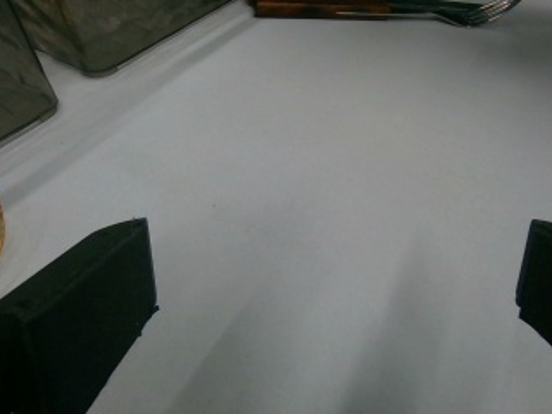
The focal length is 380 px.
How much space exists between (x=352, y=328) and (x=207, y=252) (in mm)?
61

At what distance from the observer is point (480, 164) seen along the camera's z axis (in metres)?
0.183

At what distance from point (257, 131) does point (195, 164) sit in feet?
0.120

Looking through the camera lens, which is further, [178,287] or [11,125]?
[11,125]

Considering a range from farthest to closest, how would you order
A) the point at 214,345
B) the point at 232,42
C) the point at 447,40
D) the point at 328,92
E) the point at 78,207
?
the point at 447,40 → the point at 232,42 → the point at 328,92 → the point at 78,207 → the point at 214,345

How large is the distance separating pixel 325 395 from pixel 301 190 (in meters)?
0.084

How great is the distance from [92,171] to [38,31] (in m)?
0.095

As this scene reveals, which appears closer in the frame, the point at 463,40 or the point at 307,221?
the point at 307,221

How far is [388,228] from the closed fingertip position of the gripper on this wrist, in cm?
5.3

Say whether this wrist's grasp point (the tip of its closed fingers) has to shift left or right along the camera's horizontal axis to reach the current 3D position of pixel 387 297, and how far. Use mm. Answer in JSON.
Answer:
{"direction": "right", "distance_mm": 24}

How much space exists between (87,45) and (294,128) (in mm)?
111

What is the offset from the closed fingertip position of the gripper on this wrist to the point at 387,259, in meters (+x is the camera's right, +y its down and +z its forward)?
(0.027, 0.014, 0.035)

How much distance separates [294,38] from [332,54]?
0.094 feet

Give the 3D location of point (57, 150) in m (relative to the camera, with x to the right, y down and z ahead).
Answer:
(-0.097, -0.025, 0.174)

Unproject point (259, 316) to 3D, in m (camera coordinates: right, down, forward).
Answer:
(-0.005, 0.038, 0.131)

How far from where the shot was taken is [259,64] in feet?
0.738

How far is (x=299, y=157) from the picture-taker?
0.179 meters

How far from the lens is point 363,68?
23.1cm

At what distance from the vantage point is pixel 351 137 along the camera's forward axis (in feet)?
0.625

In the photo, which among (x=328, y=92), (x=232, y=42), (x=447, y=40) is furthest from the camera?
(x=447, y=40)

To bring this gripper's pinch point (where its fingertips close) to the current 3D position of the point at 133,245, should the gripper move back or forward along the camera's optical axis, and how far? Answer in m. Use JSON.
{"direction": "back", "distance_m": 0.033}

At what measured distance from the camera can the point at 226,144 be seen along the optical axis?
182 mm

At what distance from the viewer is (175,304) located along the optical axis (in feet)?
0.434

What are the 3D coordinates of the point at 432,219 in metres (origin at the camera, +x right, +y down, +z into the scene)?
(0.069, 0.006, 0.160)

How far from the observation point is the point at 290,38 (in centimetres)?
24.6

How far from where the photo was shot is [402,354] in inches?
4.90
